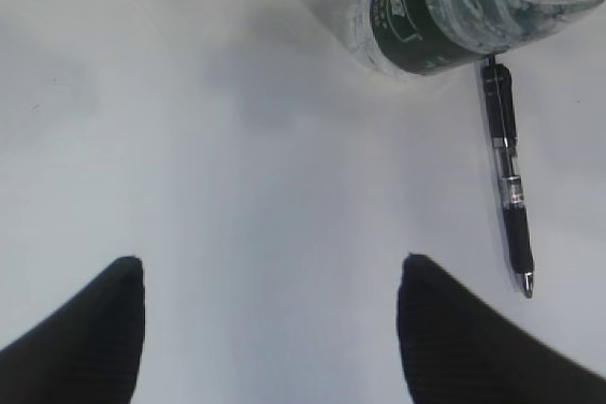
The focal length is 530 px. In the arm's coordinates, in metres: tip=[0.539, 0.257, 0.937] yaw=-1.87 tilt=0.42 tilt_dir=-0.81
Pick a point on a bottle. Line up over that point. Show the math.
Bottle: pixel (456, 0)
Where the gripper would land: (200, 213)
Offset right in the image ≈ 0.081 m
Offset up in the image ≈ 0.089 m
Image right, in the arm's axes = (cos(yaw), sin(yaw)) = (cos(-1.87), sin(-1.87)) = (-0.295, -0.956)
Image up, in the arm's axes = (-sin(yaw), cos(yaw)) = (0.956, -0.295)
Move = offset right × image right + offset up × image up = 0.081 × (-0.295, -0.956) + 0.089 × (0.956, -0.295) = (0.061, -0.104) m
New position = tip + move = (0.539, 0.257) + (0.061, -0.104) = (0.600, 0.153) m
Distance to move = √(0.061² + (-0.104)²) = 0.121 m
Lined up before the move (within 0.02 m)? 0.121 ≥ 0.02, so no
